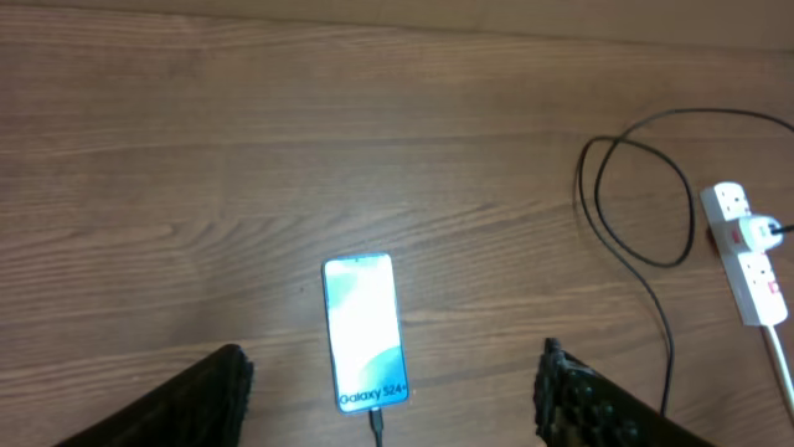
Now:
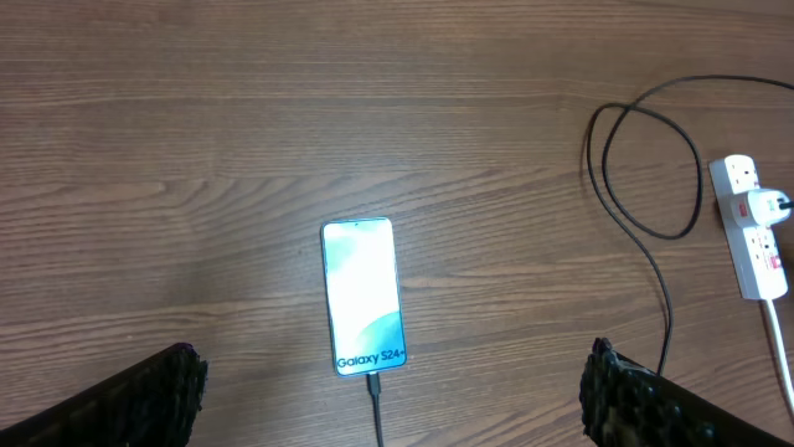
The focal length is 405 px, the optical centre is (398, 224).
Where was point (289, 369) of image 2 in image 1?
[292, 407]
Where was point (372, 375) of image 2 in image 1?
[375, 411]
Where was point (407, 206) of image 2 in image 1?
[406, 242]
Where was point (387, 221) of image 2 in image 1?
[387, 257]
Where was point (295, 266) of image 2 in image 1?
[298, 303]
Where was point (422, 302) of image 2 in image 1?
[423, 336]
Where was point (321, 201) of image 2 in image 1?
[323, 239]
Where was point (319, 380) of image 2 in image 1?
[322, 418]
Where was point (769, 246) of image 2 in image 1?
[766, 271]
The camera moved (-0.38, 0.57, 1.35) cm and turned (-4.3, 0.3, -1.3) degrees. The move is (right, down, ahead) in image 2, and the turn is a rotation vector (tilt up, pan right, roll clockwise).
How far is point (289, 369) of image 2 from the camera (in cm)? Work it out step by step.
Same point in image 1: (292, 407)
Lens distortion: small
Corrected for the turn = (292, 407) rotated by (4.3, -0.3, 1.3) degrees = (289, 369)
Disparity in x = 289 − 289 = 0 px, too small to triangulate
Depth by eye ≈ 40.0 cm
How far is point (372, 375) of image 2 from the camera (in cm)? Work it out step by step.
Same point in image 1: (375, 411)
Lens distortion: small
Corrected for the turn = (375, 411) rotated by (4.3, -0.3, 1.3) degrees = (370, 375)
Disparity in x = 370 − 372 = -2 px, too small to triangulate
Depth by eye ≈ 41.6 cm
